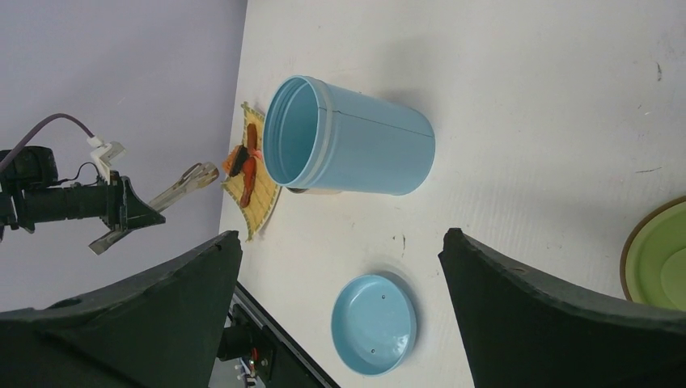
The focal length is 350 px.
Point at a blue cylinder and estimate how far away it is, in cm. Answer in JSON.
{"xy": [357, 137], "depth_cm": 31.5}
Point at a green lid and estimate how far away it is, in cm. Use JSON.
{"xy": [659, 263], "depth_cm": 22.5}
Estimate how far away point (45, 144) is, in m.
0.700
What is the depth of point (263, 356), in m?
0.666
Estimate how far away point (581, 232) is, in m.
0.268
